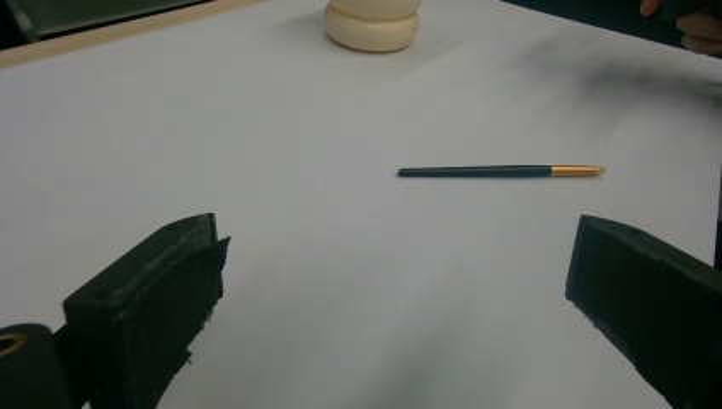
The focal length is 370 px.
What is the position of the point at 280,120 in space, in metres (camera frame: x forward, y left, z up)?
(0.287, 0.063, 0.066)

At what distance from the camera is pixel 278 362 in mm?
159

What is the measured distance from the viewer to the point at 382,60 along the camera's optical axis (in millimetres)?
375

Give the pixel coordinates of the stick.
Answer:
(498, 171)

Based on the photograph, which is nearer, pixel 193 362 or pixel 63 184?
pixel 193 362

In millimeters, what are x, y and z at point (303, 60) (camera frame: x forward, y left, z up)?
(361, 56, 141)

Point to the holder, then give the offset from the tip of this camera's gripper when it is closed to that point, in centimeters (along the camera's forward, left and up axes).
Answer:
(372, 23), offset (24.8, -0.1, 18.6)

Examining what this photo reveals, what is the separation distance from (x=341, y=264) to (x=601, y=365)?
133 millimetres

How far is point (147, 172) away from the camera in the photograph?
0.764 feet

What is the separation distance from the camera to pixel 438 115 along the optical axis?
31.2cm

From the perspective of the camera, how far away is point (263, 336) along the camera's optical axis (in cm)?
16.6

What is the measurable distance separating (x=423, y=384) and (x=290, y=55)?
0.321 metres

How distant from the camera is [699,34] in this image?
333 millimetres

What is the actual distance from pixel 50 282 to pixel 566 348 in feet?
0.817

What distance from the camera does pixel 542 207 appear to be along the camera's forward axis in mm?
244

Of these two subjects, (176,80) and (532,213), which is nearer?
(532,213)

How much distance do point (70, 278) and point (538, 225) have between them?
0.259 metres

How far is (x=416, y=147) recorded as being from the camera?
0.278 m

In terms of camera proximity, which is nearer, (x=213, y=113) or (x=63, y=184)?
(x=63, y=184)
